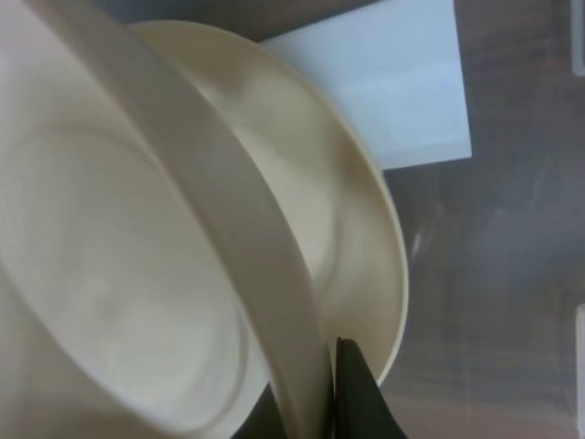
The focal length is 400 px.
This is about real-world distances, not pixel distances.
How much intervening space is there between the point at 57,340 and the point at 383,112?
0.535 feet

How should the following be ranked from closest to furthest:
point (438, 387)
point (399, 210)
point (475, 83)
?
point (475, 83)
point (399, 210)
point (438, 387)

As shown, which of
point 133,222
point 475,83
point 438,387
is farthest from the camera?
point 438,387

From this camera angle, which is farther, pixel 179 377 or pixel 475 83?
pixel 475 83

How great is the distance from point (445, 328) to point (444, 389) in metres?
0.04

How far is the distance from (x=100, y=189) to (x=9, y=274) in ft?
0.17

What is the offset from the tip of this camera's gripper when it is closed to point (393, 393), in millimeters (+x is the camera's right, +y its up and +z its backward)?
(56, -70, -141)

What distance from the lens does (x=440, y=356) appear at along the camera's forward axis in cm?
21.3

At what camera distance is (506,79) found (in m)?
0.16

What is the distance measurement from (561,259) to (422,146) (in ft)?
0.26

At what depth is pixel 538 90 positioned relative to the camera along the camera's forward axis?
154 mm

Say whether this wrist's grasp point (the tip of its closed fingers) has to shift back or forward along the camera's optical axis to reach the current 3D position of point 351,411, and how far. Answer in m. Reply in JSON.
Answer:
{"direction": "back", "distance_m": 0.033}

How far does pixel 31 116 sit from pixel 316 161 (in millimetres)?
115

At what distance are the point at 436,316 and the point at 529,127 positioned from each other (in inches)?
4.09

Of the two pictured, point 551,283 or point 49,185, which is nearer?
point 49,185

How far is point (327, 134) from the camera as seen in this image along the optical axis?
0.19 meters

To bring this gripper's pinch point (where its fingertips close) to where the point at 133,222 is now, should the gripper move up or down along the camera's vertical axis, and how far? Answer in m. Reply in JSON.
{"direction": "up", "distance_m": 0.034}

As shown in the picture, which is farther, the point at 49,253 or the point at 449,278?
the point at 449,278

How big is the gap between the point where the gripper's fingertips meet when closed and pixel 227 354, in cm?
4.3

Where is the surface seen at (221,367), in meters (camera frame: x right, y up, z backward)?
(-0.023, -0.048, -0.130)

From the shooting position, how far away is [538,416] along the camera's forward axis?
20.1cm

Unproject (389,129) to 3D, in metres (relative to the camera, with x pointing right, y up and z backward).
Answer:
(0.046, 0.042, -0.183)

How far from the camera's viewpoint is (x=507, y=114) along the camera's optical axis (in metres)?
0.16

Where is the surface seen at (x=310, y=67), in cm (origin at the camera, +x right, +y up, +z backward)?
(0.9, 7.2, -18.8)

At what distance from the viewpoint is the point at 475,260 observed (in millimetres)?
188

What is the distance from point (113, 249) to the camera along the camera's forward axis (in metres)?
0.13

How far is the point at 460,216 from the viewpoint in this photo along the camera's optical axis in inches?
7.25
